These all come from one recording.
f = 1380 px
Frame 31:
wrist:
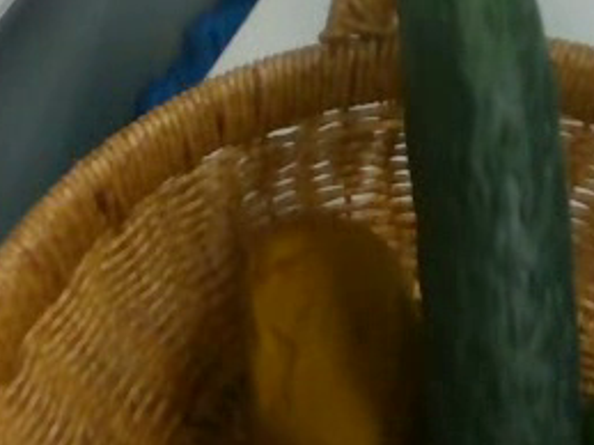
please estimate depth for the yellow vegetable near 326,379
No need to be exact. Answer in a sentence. I'd say 35 centimeters.
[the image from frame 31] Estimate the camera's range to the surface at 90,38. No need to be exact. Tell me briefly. About 76 centimeters from the camera.
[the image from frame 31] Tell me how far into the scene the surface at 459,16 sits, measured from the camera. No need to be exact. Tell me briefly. Approximately 33 centimeters.
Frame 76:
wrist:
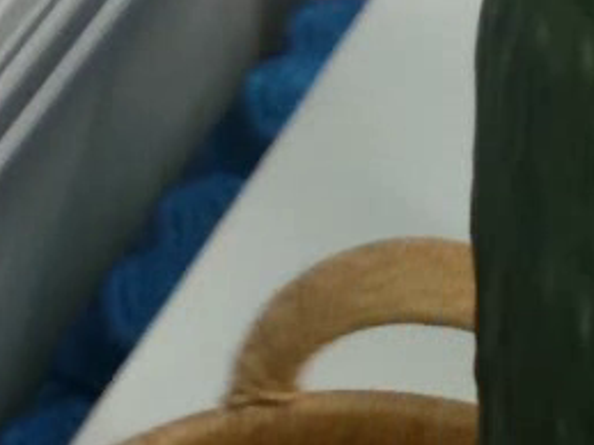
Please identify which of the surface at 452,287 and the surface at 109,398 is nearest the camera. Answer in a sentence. Pretty sure it's the surface at 452,287.
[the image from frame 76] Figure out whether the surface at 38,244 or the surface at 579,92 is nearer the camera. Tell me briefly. Going with the surface at 579,92.
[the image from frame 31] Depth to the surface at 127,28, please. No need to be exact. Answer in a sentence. The surface at 127,28 sits about 79 centimeters away.
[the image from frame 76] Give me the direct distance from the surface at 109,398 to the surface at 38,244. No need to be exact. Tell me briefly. About 27 centimeters.
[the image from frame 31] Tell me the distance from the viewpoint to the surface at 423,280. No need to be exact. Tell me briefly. Roughly 33 centimeters from the viewpoint.
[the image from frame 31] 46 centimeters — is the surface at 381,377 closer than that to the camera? yes
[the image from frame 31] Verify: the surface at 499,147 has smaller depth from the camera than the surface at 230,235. yes
